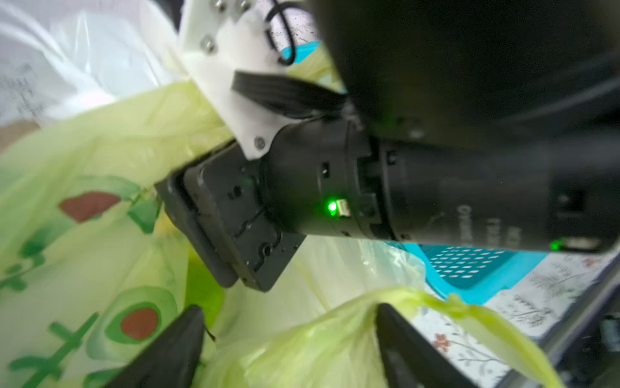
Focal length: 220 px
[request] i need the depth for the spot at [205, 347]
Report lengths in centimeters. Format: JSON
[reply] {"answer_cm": 14.5}
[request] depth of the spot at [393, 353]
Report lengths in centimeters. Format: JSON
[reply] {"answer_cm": 8.0}
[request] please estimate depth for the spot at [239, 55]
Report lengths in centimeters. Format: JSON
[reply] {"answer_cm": 9.0}
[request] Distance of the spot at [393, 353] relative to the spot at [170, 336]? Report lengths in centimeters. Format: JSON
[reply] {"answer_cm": 8.0}
